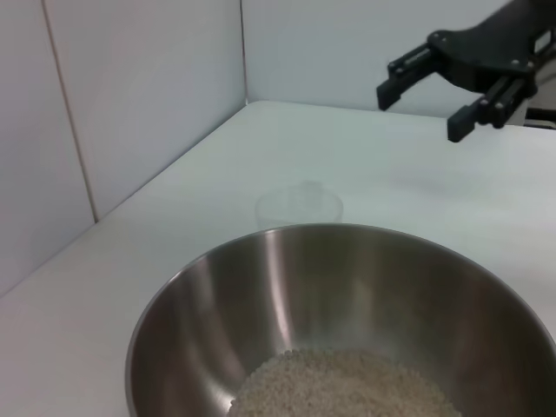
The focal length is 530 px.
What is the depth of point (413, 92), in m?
0.765
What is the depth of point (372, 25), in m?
0.737
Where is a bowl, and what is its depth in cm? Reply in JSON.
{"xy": [387, 293], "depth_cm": 36.3}
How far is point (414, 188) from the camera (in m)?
0.590
